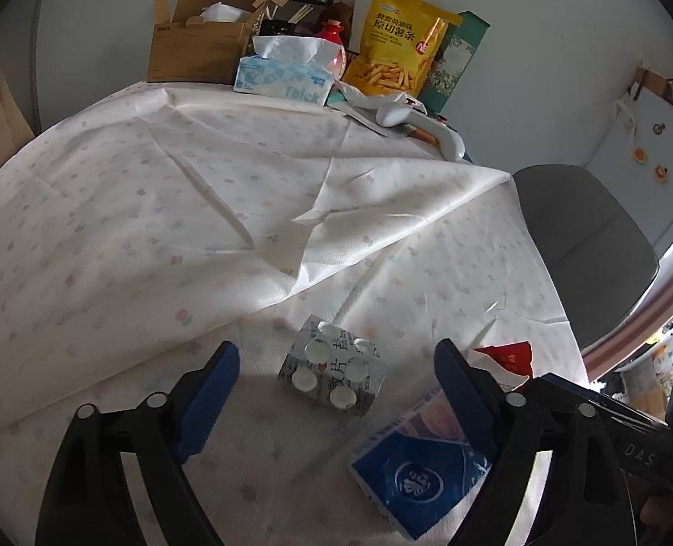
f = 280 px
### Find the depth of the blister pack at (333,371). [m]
The blister pack at (333,371) lies at roughly 0.111 m from the camera.

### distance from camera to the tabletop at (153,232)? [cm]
The tabletop at (153,232) is at a depth of 14.8 cm.

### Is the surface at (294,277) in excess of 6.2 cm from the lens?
Yes

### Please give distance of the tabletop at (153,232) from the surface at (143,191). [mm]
The surface at (143,191) lies at a distance from the tabletop at (153,232) of about 47 mm.

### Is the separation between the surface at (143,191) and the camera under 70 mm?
No

